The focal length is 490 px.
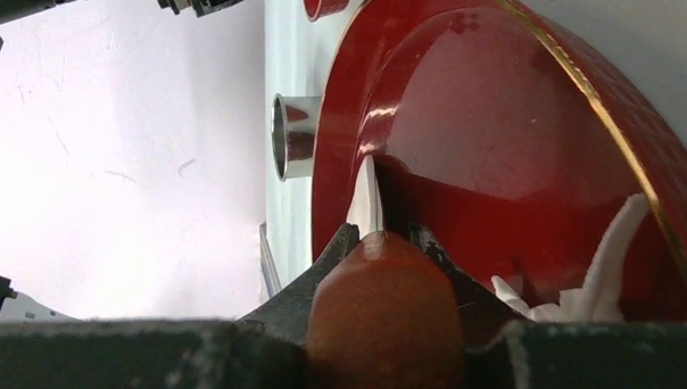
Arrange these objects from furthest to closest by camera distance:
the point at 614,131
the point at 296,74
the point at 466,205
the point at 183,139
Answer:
the point at 183,139 > the point at 296,74 > the point at 466,205 > the point at 614,131

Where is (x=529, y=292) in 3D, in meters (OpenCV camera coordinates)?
(0.058, 0.031, 0.150)

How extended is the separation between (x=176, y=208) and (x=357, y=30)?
26.16 inches

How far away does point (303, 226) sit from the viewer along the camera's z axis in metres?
0.517

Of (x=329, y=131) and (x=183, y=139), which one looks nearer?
(x=329, y=131)

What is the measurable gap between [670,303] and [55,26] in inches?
29.63

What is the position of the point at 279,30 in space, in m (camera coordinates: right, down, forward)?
(-0.073, -0.190, 0.568)

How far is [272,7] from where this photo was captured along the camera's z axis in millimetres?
604

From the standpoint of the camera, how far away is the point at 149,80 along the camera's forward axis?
72.2cm

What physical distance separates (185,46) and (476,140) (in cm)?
63.2

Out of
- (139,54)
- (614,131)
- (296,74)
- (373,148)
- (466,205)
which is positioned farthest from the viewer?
(139,54)

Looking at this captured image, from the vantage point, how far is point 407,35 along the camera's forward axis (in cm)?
21.6

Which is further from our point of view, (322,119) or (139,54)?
(139,54)

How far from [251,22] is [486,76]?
0.623 meters

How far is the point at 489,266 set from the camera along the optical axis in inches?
6.76

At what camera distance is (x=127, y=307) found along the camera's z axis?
0.883 meters

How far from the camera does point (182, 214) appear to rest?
0.833 meters

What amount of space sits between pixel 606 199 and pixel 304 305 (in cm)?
8.0

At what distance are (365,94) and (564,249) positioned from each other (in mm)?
159

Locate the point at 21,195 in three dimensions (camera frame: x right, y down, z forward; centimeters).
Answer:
(-46.2, 0.0, 74.6)

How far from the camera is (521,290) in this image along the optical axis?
15.4 centimetres

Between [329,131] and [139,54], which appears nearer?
[329,131]

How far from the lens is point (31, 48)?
66.4cm
